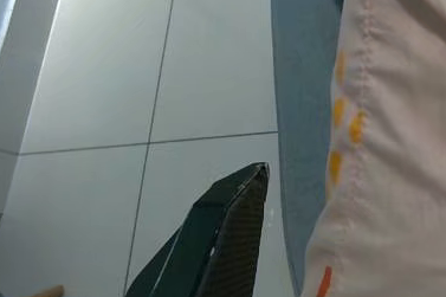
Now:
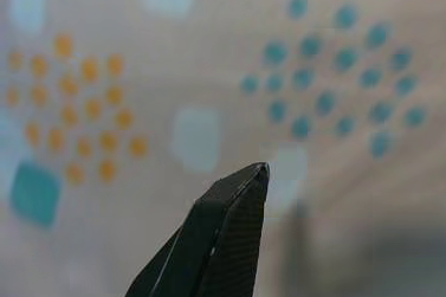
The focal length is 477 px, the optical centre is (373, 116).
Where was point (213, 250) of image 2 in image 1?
on the gripper
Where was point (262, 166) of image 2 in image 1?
on the gripper
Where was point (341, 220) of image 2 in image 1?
out of view
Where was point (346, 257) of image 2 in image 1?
out of view
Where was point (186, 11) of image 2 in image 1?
out of view
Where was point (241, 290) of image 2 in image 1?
on the gripper
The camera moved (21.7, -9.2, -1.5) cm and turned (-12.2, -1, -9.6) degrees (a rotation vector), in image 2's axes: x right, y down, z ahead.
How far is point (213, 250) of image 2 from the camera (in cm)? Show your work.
Match in image 1: it moves with the camera, so can't triangulate
Estimated depth ≈ 7.7 cm
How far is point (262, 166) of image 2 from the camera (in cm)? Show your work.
Match in image 1: it moves with the camera, so can't triangulate
Estimated depth ≈ 11.2 cm
